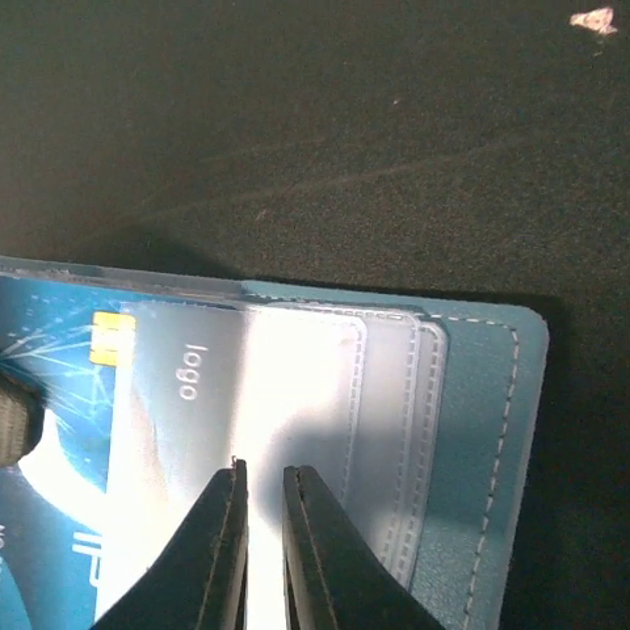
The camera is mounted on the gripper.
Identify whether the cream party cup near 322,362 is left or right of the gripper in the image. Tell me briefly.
I can't answer that: there isn't a cream party cup in the photo.
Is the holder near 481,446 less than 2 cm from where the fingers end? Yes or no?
No
